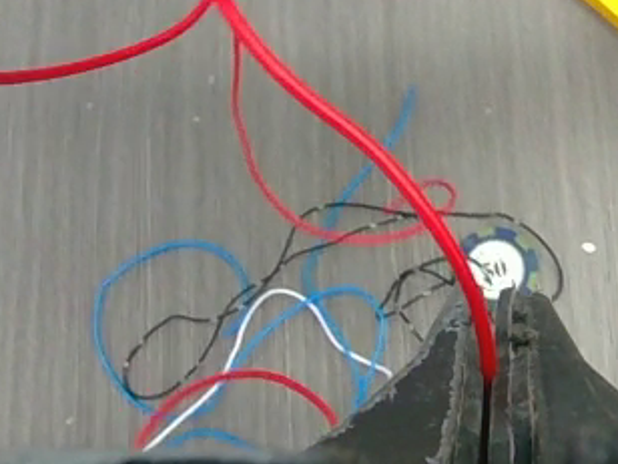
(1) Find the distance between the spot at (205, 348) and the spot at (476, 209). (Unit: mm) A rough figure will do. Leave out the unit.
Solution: 142
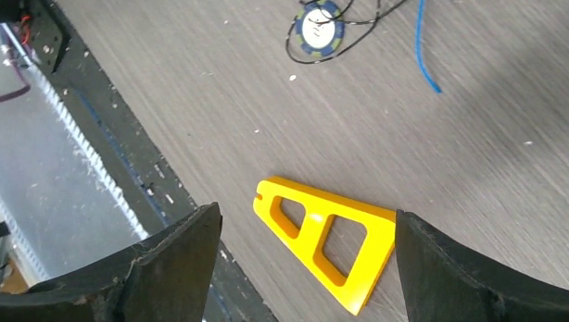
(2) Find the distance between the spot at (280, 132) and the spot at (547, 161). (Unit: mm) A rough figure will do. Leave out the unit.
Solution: 197
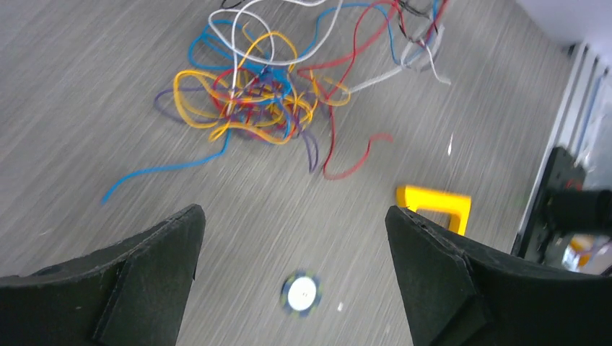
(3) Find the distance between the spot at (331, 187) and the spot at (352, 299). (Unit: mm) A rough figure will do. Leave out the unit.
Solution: 115
